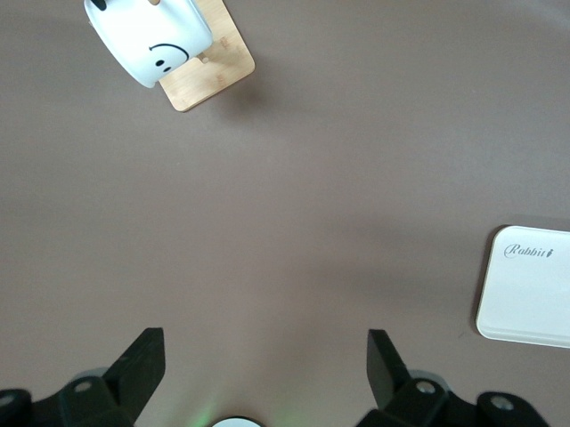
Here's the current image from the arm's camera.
teleop check: sideways distance from claw to the cup at column 152, row 40 in millimeters? Use a full sentence.
Answer:
Compared with the fingertips, the cup at column 152, row 40 sits off to the side by 112mm to the left.
How deep is the cup at column 152, row 40 relative to the fingertips, in the gripper's pointing direction in millimeters? Use a full sentence.
Answer:
The axial distance from the jaws to the cup at column 152, row 40 is 163mm.
